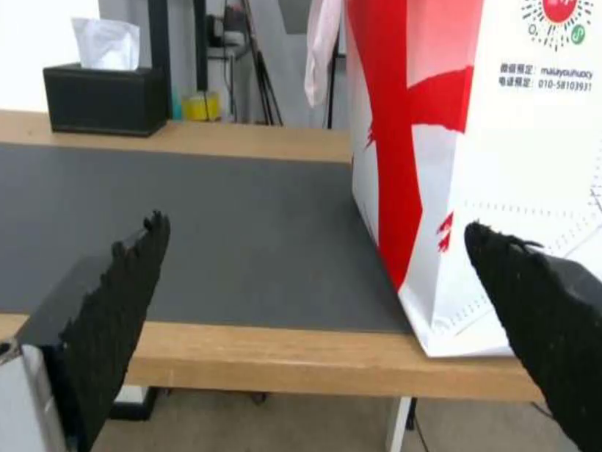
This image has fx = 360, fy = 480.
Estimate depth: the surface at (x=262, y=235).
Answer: 41.2 cm
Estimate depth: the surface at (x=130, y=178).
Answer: 52.0 cm
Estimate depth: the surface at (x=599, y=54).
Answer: 21.4 cm
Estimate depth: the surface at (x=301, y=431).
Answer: 127.8 cm
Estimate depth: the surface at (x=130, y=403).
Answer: 123.7 cm
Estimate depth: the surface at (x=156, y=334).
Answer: 27.3 cm
